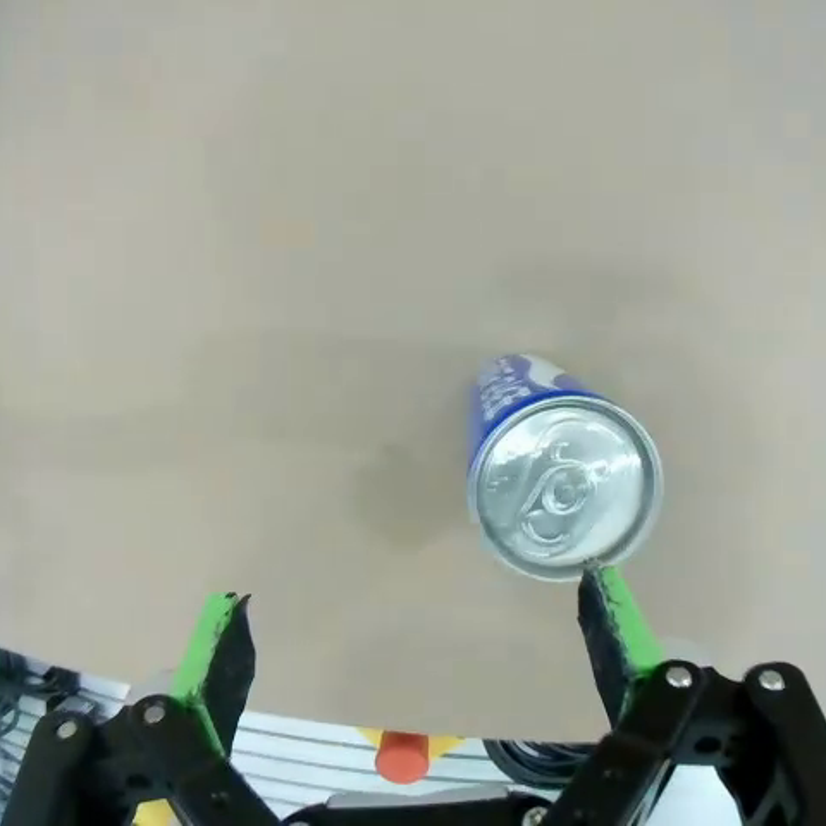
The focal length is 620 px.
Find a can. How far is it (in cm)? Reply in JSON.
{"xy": [561, 480], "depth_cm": 16.2}
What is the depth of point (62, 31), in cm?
26.2
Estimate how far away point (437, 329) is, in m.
0.288
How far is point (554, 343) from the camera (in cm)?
28.6
